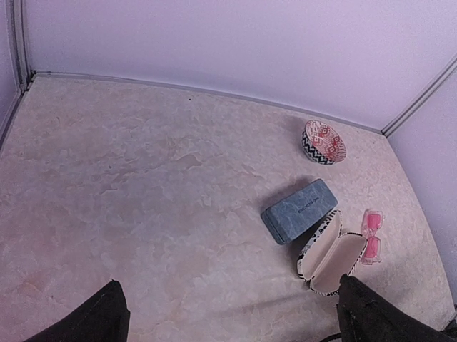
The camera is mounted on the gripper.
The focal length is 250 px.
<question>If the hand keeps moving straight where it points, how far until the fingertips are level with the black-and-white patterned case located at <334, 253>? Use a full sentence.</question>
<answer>Along where the gripper points, the separation between its tips and the black-and-white patterned case located at <334, 253> is 0.248 metres.</answer>
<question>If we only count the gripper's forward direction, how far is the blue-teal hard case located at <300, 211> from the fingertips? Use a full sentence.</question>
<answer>For the fingertips to be even with the blue-teal hard case located at <300, 211>, the arm must advance 0.282 metres.</answer>
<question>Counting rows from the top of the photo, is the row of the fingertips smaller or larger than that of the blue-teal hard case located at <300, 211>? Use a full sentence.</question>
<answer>The row number is larger for the fingertips.</answer>
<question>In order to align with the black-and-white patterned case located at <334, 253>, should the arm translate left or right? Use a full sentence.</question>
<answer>From the hand's current position, the black-and-white patterned case located at <334, 253> is to the right.</answer>
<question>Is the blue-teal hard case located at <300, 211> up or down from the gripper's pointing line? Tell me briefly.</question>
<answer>Shift down.</answer>
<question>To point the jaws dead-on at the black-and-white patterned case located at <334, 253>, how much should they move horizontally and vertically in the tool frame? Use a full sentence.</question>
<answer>It's 0.193 metres to the right and 0.233 metres down in the gripper's frame.</answer>
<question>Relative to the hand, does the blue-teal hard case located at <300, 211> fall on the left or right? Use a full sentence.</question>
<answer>In this image, the blue-teal hard case located at <300, 211> sits on the gripper's right.</answer>
